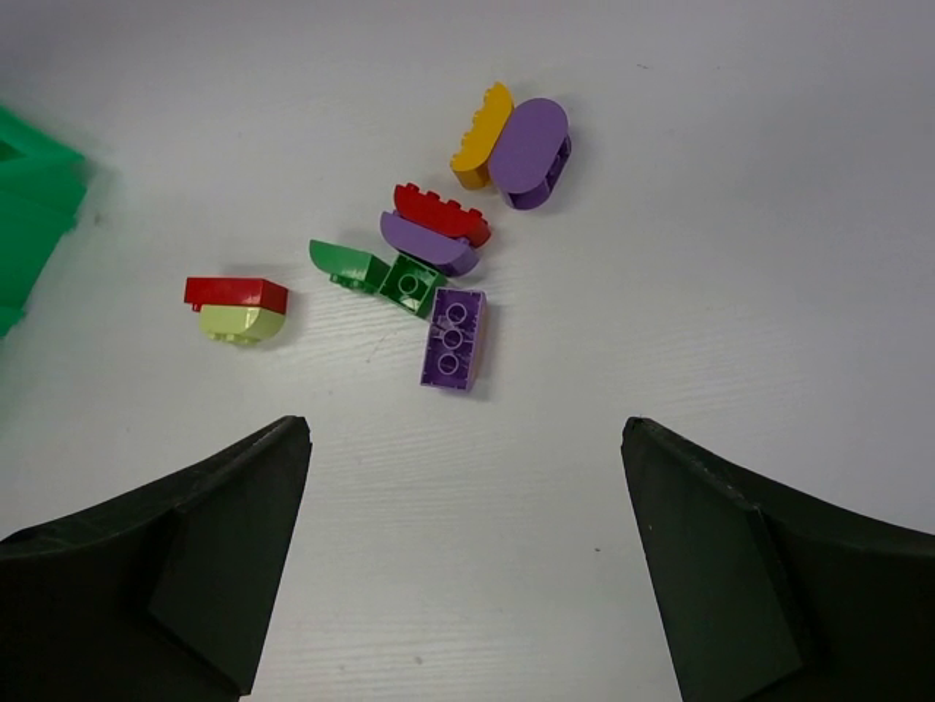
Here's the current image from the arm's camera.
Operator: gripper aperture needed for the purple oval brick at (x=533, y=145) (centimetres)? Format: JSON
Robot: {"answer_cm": 4.4}
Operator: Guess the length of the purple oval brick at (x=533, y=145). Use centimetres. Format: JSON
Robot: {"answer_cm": 6.6}
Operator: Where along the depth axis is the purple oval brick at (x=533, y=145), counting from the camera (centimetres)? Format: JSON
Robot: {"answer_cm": 35.4}
